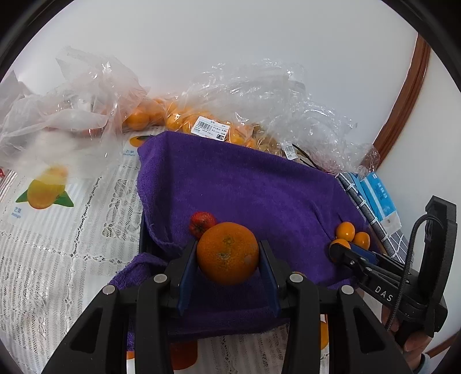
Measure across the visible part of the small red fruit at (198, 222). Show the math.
Physical size: about 2.4 cm
Edges: (190, 231), (210, 213)
Size in the image = sqrt((210 - 190)^2 + (231 - 213)^2) = 27 px
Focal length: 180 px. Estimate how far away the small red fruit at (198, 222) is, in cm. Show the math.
Depth = focal length * physical size / size in the image = 180 * 2.4 / 27 = 16.0 cm
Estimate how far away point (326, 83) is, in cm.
33.1
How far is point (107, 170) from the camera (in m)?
0.170
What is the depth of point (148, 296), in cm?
6.2
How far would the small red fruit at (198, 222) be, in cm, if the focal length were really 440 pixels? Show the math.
Depth = focal length * physical size / size in the image = 440 * 2.4 / 27 = 39.1 cm
